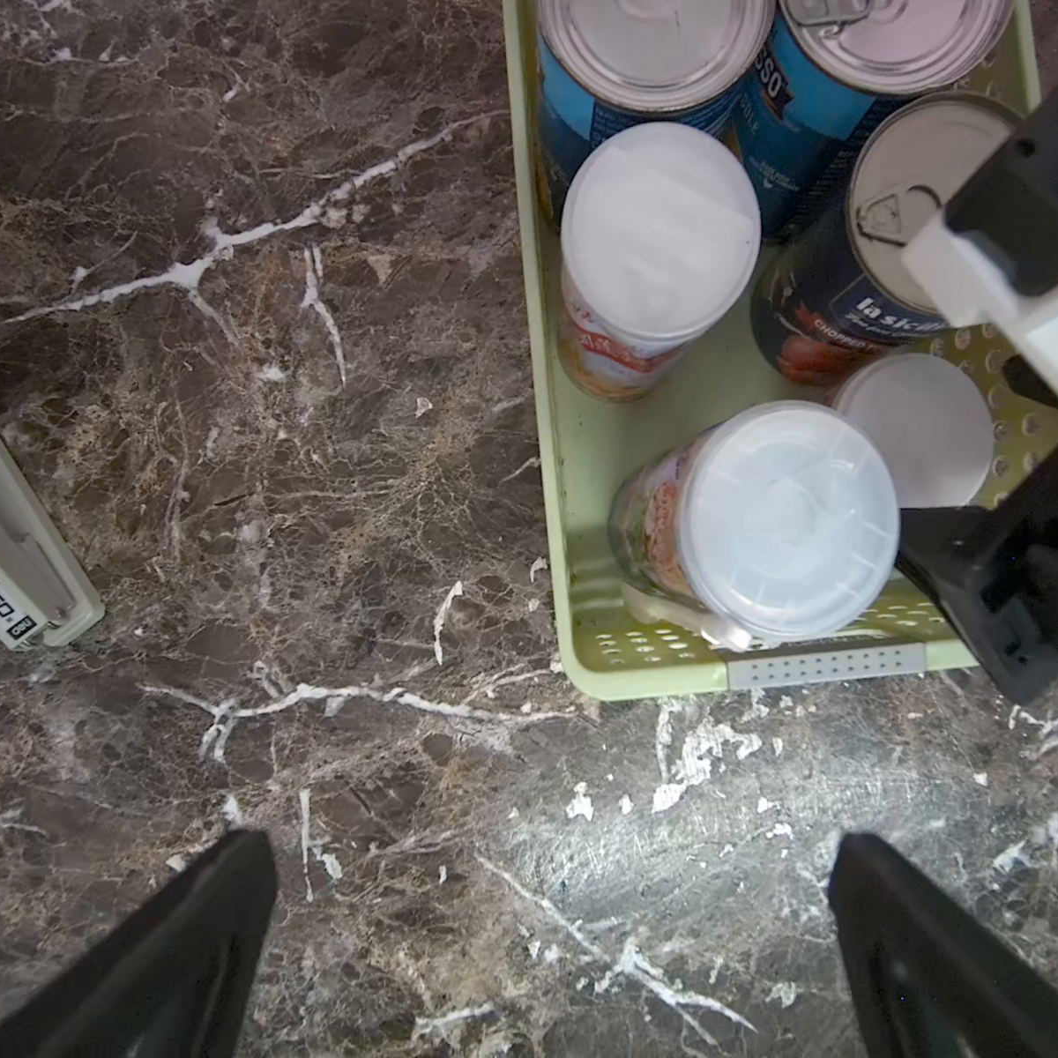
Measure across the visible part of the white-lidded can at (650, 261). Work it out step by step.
Physical size ≈ 6.3 cm
Endpoints: (563, 258), (754, 266)
Size in pixels = sqrt((754 - 563)^2 + (266 - 258)^2) = 191 px
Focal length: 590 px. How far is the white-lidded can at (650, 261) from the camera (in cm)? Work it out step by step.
Distance from the camera = focal length * physical size / size in pixels = 590 * 6.3 / 191 = 19.5 cm
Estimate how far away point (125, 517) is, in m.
0.32
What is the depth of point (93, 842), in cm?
31.3
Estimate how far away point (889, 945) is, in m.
0.09
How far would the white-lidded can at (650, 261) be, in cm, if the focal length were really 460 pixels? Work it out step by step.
Distance from the camera = focal length * physical size / size in pixels = 460 * 6.3 / 191 = 15.2 cm
